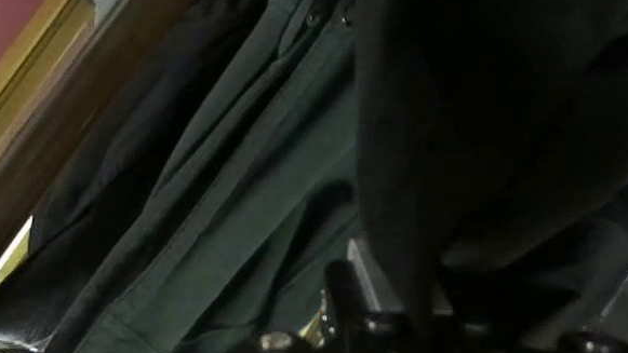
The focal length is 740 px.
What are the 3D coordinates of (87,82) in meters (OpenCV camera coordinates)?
(-0.149, -0.062, 0.475)

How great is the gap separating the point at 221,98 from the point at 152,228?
104 mm

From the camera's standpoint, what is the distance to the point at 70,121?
18.69 inches

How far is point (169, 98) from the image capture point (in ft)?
1.815

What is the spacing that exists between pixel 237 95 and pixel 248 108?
0.063 feet

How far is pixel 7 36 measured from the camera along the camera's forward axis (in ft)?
9.940

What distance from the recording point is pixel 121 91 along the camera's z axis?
1.775 ft

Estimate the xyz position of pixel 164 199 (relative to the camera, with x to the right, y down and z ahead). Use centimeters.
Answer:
(-10.7, 1.6, 51.8)

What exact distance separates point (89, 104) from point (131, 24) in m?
0.060

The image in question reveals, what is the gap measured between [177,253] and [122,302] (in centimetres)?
5.1

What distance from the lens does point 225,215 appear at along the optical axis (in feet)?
1.664

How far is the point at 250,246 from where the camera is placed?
0.496 meters

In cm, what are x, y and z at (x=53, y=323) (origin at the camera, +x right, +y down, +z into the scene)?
(-18.7, 10.5, 51.2)

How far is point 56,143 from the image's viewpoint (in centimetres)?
47.2

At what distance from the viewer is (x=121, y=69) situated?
0.483 m

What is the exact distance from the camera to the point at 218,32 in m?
0.553
